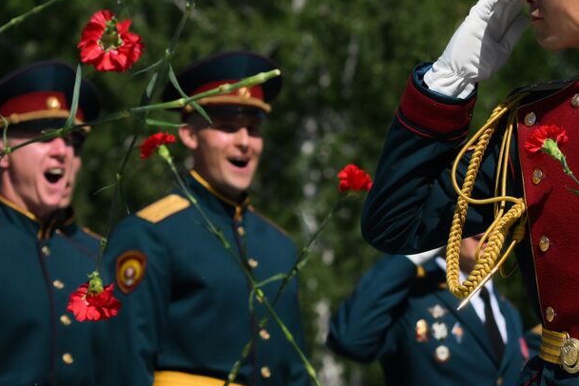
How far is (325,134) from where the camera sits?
46.9 meters

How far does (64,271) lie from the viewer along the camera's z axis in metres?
16.2

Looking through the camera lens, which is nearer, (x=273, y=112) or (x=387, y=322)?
(x=387, y=322)

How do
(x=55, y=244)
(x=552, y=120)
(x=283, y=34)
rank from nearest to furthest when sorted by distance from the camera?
(x=552, y=120) → (x=55, y=244) → (x=283, y=34)

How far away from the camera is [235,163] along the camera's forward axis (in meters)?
16.6

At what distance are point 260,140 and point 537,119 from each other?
6.41 m

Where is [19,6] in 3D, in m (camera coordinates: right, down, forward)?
(-3.41, -2.36, 54.04)

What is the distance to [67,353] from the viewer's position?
15.9m

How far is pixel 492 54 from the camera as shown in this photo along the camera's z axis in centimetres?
1042

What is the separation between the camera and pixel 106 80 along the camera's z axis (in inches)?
1813

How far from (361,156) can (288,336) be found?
1280 inches

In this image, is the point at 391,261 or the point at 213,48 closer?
the point at 391,261

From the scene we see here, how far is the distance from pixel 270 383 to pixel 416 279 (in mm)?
1443

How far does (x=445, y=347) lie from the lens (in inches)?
681

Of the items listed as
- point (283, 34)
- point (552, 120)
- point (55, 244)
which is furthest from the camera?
point (283, 34)

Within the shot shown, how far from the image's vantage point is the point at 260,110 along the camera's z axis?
16.6 metres

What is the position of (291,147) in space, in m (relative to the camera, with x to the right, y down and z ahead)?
(0.02, -0.50, 46.96)

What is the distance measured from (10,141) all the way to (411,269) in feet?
5.60

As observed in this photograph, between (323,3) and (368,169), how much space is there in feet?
6.03

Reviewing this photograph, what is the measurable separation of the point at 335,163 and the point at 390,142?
33.8 meters

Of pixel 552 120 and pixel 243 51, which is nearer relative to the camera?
pixel 552 120

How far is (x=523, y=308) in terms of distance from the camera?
149 feet

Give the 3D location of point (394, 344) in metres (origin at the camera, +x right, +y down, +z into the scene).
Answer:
(0.43, 0.62, 17.58)
